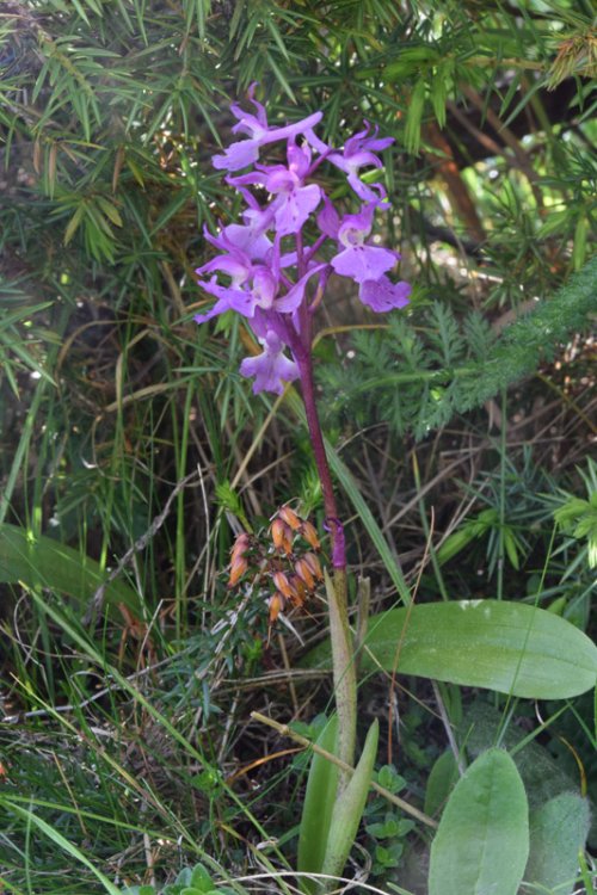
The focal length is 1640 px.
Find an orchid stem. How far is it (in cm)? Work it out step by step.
Location: (333, 584)
Edge pixels: (308, 351), (348, 781)
Size in pixels = sqrt((348 - 308)**2 + (781 - 351)**2) = 432 px
Real size ~ 10.1 cm
Depth = focal length * real size / size in pixels = 1640 * 10.1 / 432 = 38.3 cm
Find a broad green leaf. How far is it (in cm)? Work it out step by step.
Location: (350, 807)
Edge pixels: (334, 887), (376, 718)
Size in pixels = sqrt((376 - 334)**2 + (887 - 718)**2) = 174 px
Real size ~ 4.0 cm
Depth = focal length * real size / size in pixels = 1640 * 4.0 / 174 = 37.7 cm
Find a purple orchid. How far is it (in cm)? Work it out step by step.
Location: (299, 255)
Edge pixels: (252, 87), (334, 567)
Size in pixels = sqrt((334 - 252)**2 + (567 - 87)**2) = 487 px
Real size ~ 11.1 cm
Depth = focal length * real size / size in pixels = 1640 * 11.1 / 487 = 37.4 cm
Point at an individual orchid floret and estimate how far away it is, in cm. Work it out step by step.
Location: (257, 135)
Edge pixels: (213, 159), (321, 112)
Size in pixels = sqrt((321 - 213)**2 + (159 - 112)**2) = 118 px
Real size ~ 2.7 cm
Depth = focal length * real size / size in pixels = 1640 * 2.7 / 118 = 37.5 cm
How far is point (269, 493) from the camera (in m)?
0.50
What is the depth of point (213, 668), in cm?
42.6
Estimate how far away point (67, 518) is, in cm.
50.1
